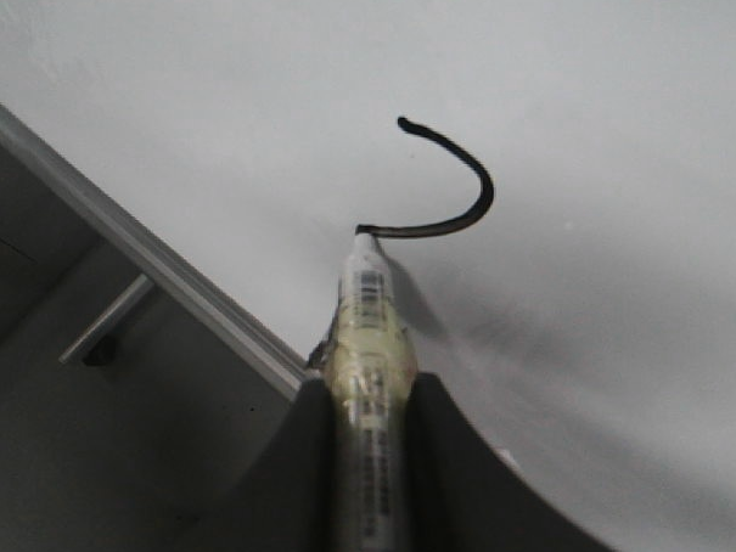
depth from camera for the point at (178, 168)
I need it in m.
Maybe 0.220 m.
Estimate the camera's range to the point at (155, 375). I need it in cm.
It's about 114.2 cm away.
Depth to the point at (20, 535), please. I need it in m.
About 1.070 m.
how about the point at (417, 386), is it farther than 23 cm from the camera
Nope.
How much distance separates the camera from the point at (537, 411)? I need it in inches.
The camera is 6.3 in from the point at (537, 411).
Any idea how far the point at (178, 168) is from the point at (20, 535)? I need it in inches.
The distance is about 44.2 in.
